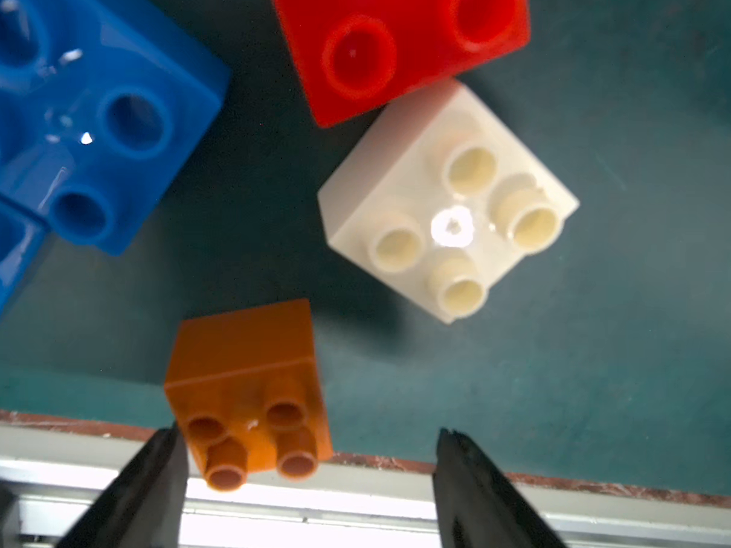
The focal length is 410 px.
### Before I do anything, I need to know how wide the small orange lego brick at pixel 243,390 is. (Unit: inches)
That'd be about 1.2in.

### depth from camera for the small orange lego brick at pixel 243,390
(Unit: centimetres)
It's roughly 8.2cm from the lens.

